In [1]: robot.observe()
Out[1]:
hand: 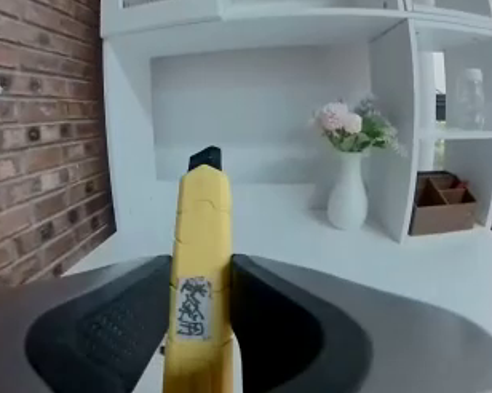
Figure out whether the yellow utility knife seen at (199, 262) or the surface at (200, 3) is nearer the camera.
yellow utility knife seen at (199, 262)
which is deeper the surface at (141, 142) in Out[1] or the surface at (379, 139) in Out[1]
surface at (141, 142) in Out[1]
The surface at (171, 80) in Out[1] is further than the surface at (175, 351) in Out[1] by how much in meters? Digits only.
0.642
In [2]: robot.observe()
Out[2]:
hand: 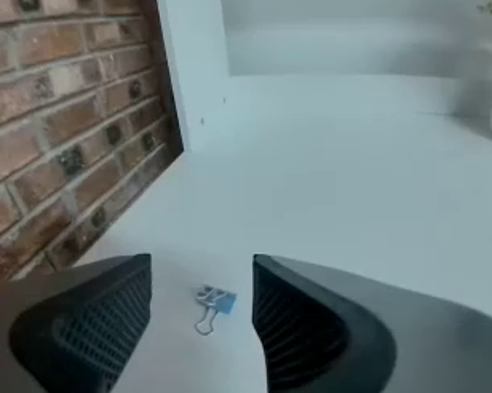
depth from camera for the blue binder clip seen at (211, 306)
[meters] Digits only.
0.183
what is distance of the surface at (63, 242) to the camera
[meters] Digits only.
0.311
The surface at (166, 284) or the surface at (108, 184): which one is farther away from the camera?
surface at (108, 184)
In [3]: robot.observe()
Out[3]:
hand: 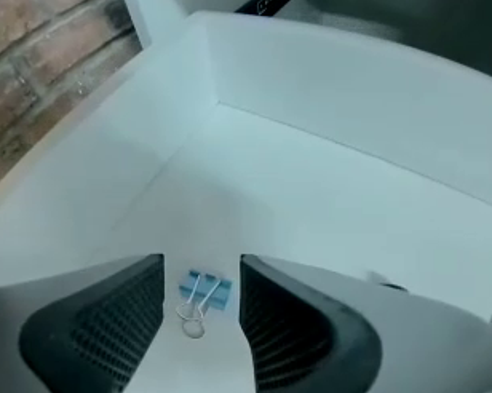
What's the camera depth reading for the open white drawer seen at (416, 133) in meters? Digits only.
0.133
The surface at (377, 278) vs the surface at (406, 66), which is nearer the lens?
surface at (406, 66)
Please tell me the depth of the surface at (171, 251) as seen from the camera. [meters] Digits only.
0.150
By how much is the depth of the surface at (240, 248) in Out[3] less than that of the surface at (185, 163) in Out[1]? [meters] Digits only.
0.700
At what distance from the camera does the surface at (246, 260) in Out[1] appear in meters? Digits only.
0.108
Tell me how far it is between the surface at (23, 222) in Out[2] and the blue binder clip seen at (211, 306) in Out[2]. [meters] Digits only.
0.269
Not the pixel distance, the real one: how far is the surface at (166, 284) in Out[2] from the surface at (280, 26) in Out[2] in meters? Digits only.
0.575
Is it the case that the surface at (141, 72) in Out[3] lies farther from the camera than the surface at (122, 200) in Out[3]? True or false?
false
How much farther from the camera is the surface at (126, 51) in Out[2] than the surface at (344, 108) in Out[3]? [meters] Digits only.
0.216
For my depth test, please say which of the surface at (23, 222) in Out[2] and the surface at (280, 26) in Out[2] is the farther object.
surface at (280, 26) in Out[2]
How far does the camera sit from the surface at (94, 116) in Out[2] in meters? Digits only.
0.329
